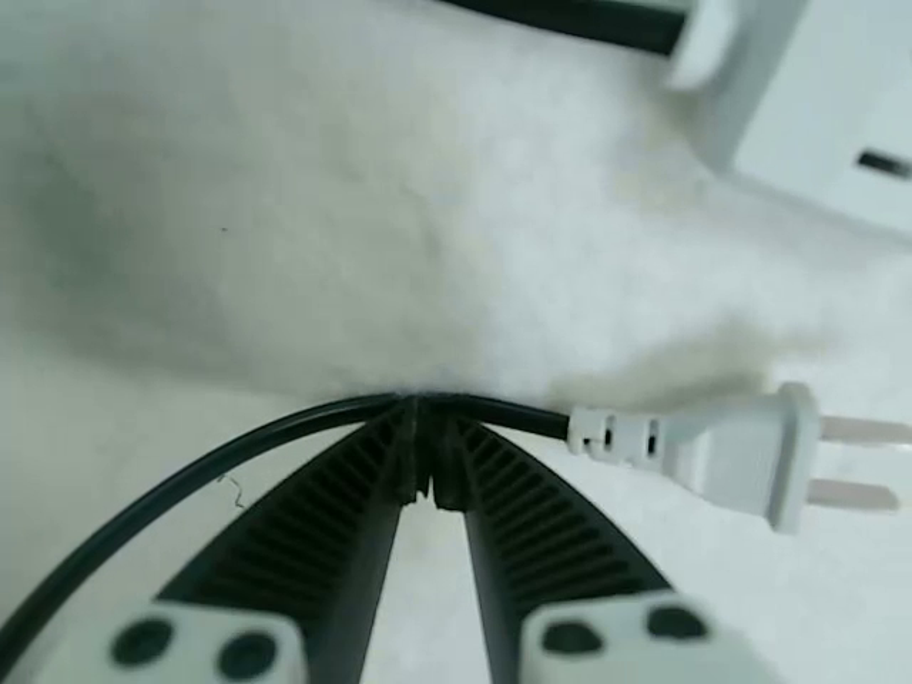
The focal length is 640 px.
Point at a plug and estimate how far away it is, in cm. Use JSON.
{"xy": [743, 452], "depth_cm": 12.9}
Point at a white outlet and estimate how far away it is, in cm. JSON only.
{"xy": [805, 114], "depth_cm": 9.8}
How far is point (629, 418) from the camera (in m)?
0.139
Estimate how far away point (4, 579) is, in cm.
17.5
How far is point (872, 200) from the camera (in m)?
0.104
